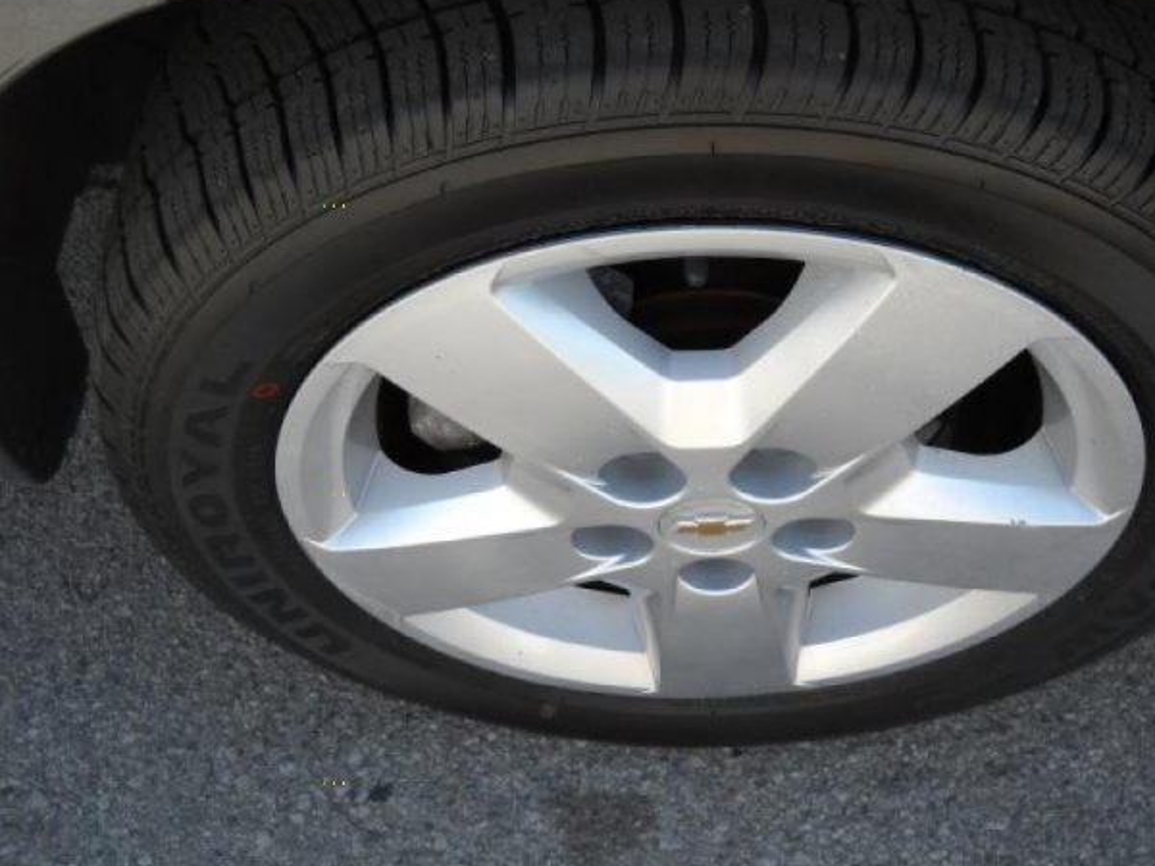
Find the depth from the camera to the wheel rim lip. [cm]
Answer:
156
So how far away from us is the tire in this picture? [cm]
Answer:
127
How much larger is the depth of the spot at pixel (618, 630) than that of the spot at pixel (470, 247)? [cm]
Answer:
26
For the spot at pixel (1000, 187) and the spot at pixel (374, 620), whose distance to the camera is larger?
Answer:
spot at pixel (374, 620)
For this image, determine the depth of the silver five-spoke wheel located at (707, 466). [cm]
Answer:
142
